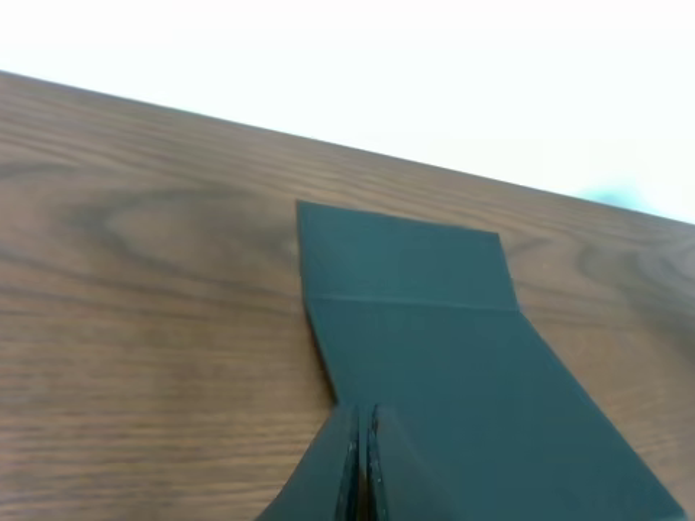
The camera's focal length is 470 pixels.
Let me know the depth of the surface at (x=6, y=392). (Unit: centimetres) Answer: 22.7 centimetres
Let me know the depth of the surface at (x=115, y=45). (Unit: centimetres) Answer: 31.5 centimetres
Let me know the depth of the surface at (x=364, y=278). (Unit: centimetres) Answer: 35.3 centimetres
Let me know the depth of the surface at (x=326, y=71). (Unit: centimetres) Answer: 35.8 centimetres
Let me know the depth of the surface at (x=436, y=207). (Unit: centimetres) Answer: 42.8 centimetres
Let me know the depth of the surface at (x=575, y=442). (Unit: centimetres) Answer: 29.8 centimetres
